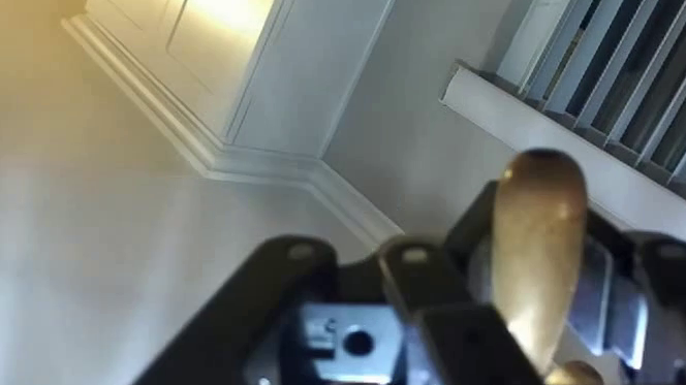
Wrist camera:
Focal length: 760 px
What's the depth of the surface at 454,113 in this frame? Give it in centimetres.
178.2 centimetres
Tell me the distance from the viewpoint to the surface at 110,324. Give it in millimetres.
1224 millimetres
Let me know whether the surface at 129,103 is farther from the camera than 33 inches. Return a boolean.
true
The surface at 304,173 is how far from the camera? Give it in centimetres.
205.1 centimetres
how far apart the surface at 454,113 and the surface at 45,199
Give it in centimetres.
90.5 centimetres
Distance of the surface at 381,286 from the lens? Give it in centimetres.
11.9 centimetres
